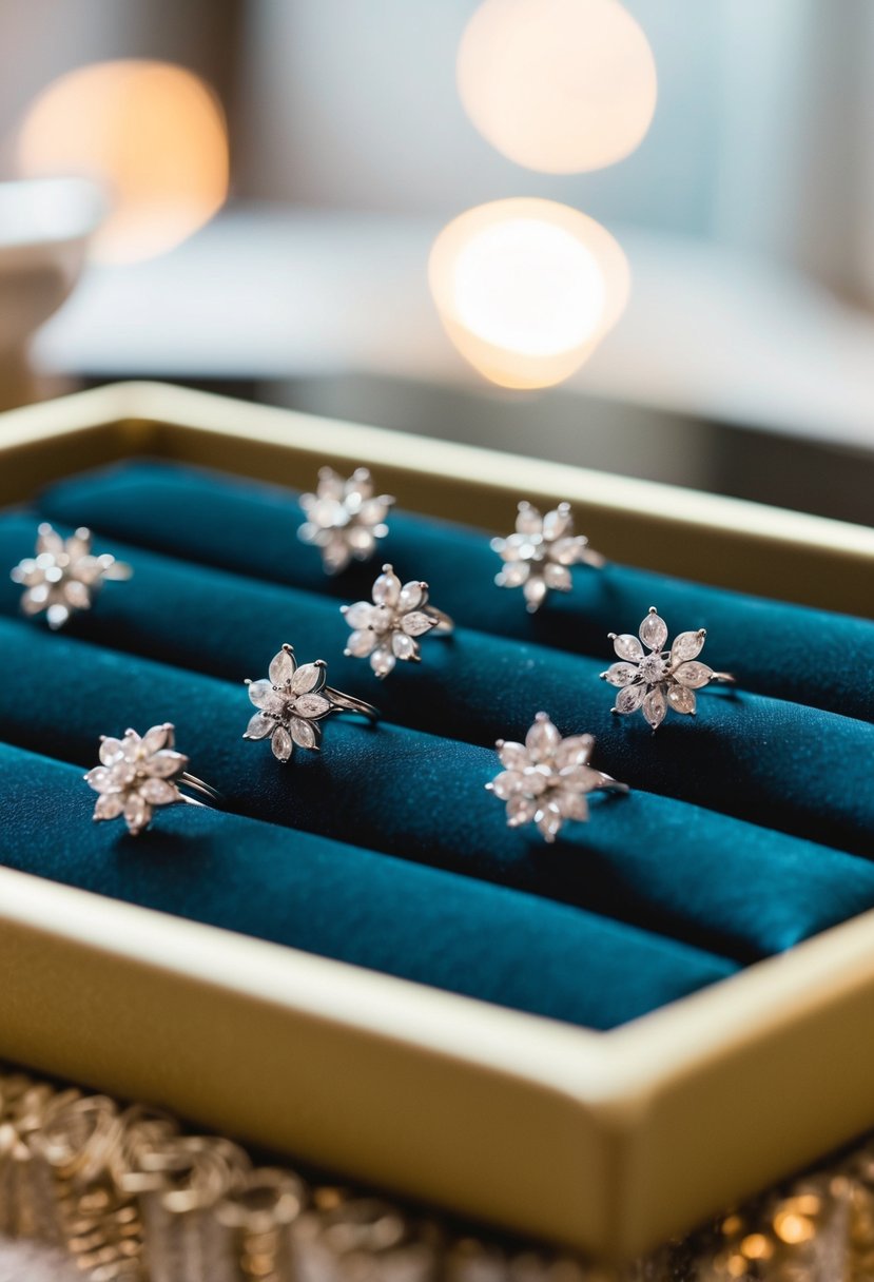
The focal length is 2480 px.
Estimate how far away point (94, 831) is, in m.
0.307
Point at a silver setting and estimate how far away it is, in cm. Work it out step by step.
Location: (548, 778)
Opposite edges: (486, 784), (625, 783)
Size in the image = sqrt((625 - 486)^2 + (784 - 783)^2) = 139 px
True size ≈ 1.7 cm
Depth = focal length * true size / size in the image = 2480 * 1.7 / 139 = 30.3 cm
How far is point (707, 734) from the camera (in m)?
0.316
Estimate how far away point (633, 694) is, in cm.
31.9
